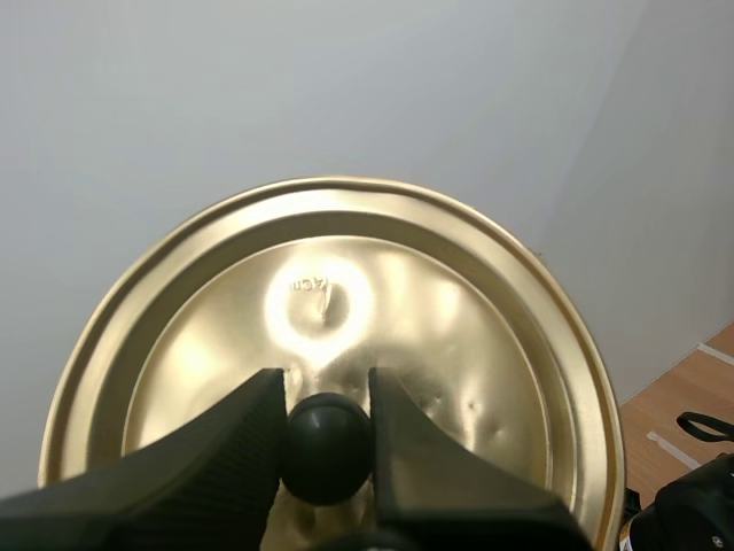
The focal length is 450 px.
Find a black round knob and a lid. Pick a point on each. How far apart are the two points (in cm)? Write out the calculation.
Black round knob: at (327, 465), depth ≈ 11.1 cm
Lid: at (325, 280), depth ≈ 14.6 cm
Gap in the image plane ≈ 4.5 cm
Depth gap = 14.6 − 11.1 = 3.5 cm
Total distance = √(gap in the image plane² + depth gap²) = √(4.5² + 3.5²) = 5.7 cm
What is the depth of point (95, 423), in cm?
13.4
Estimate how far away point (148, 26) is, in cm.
33.8
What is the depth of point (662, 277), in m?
0.60
